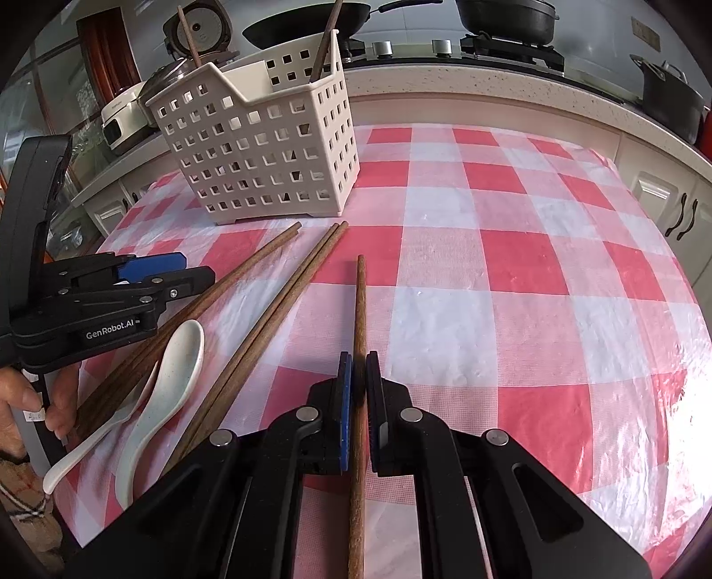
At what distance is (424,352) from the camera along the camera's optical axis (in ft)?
0.44

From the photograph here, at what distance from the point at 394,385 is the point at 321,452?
3.8 cm

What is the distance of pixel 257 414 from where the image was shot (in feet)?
0.41

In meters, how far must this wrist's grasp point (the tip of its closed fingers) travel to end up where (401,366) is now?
0.02

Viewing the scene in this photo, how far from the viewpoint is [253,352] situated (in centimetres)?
14.3

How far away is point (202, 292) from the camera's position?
0.568 ft

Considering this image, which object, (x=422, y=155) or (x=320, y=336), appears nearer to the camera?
(x=320, y=336)

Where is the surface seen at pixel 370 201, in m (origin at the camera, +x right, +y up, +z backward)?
(0.011, 0.079, -0.224)

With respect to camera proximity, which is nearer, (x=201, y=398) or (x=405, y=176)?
(x=201, y=398)

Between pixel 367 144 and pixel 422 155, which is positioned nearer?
pixel 422 155

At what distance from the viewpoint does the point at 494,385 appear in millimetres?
116

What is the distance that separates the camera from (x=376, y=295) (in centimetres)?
16.1

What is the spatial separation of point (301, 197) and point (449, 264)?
0.410 feet

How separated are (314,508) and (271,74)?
0.31 meters

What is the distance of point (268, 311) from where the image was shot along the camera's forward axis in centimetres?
15.9

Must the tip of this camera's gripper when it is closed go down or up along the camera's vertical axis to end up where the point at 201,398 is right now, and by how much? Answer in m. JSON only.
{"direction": "down", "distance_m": 0.024}

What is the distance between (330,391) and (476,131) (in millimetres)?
382

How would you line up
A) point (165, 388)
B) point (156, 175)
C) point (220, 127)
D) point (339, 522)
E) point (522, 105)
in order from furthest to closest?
point (156, 175) > point (522, 105) > point (220, 127) > point (165, 388) > point (339, 522)

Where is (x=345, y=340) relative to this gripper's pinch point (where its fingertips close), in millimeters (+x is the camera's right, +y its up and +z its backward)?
(-7, 12, -16)

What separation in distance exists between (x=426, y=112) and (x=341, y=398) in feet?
1.29

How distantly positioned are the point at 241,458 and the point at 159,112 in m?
0.25

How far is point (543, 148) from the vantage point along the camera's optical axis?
0.873ft

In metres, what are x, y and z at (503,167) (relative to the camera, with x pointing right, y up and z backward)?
(0.154, 0.133, -0.237)

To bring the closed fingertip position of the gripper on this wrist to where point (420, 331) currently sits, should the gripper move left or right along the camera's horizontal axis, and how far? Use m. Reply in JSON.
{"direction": "right", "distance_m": 0.032}

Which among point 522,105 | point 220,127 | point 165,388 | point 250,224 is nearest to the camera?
point 165,388

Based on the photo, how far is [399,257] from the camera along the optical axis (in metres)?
0.18

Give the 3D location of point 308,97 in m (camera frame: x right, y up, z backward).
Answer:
(-0.030, 0.121, -0.135)
